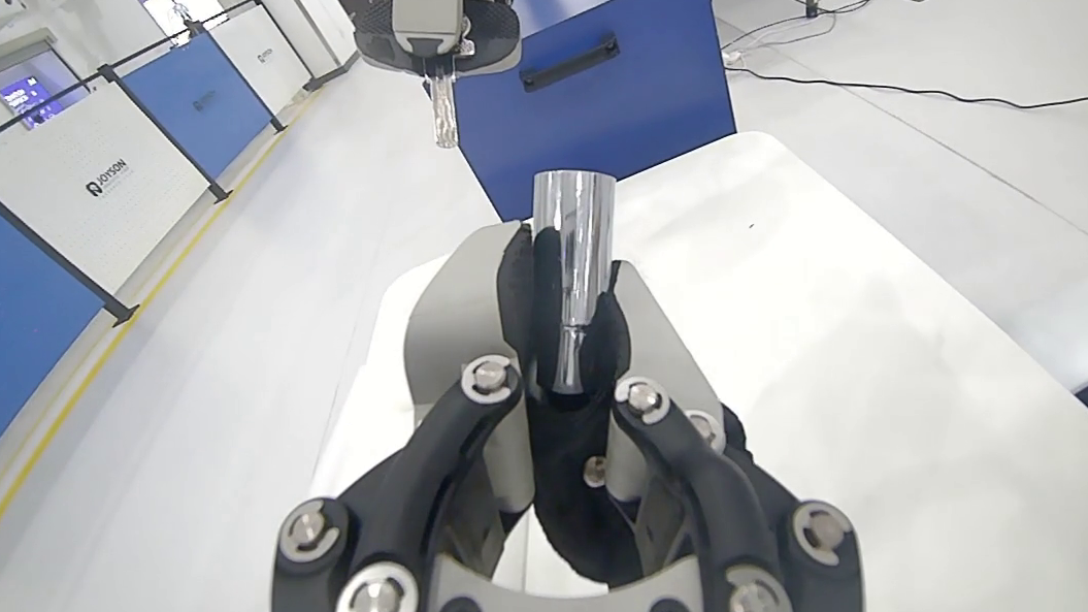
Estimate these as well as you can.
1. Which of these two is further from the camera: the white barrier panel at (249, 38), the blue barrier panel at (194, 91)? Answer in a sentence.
In terms of distance to the camera, between the white barrier panel at (249, 38) and the blue barrier panel at (194, 91) the larger belongs to the white barrier panel.
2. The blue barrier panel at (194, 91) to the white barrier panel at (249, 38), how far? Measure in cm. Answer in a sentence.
The actual distance between the blue barrier panel at (194, 91) and the white barrier panel at (249, 38) is close to 130.0 cm.
